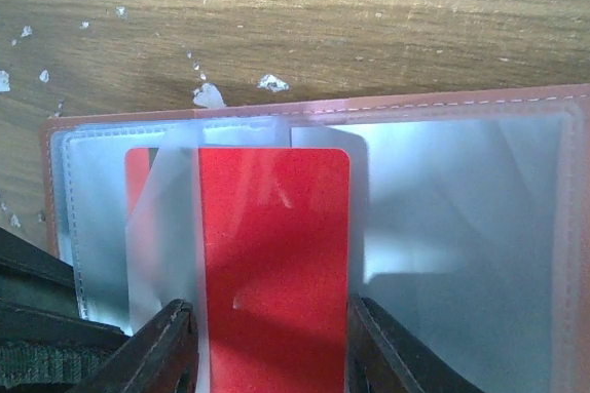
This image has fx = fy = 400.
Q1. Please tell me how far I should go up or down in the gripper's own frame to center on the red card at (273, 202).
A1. Up 2.7 centimetres.

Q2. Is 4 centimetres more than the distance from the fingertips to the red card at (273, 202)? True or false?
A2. True.

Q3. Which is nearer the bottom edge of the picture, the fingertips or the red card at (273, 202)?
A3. The fingertips.

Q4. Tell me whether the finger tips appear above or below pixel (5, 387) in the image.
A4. Above.

